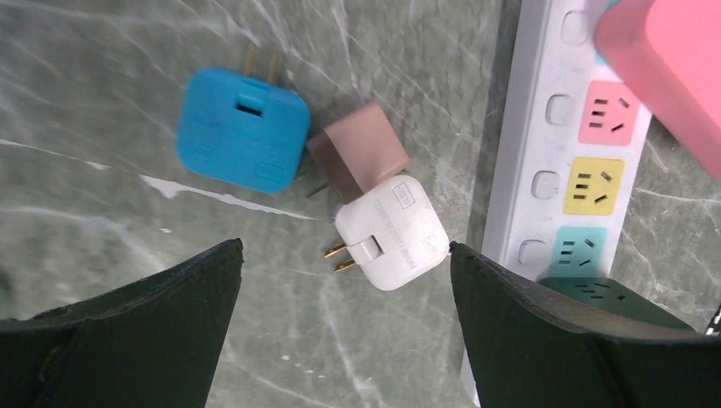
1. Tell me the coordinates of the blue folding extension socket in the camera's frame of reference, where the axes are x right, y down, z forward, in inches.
-2.4, -1.7, 7.6
